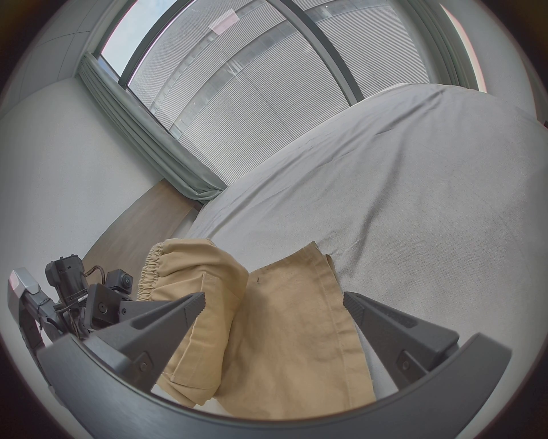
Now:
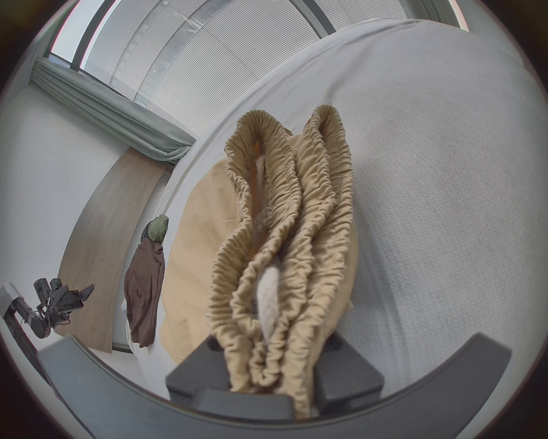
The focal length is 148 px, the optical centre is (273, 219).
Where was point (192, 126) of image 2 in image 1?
[224, 171]
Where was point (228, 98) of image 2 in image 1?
[261, 153]
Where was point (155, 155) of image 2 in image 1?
[187, 192]
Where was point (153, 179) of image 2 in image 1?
[181, 214]
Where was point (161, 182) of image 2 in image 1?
[188, 218]
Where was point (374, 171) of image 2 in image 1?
hidden
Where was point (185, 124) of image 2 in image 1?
[218, 169]
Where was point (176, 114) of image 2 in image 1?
[212, 158]
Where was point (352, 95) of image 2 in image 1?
[384, 234]
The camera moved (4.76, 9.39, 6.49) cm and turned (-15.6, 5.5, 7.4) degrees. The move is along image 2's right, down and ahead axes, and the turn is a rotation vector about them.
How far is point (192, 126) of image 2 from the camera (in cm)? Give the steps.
Same point in image 1: (224, 171)
Lens distortion: too large to triangulate
Depth by eye ~ 104.3 cm
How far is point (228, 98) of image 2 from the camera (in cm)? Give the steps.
Same point in image 1: (261, 153)
Lens distortion: too large to triangulate
Depth by eye ~ 90.2 cm
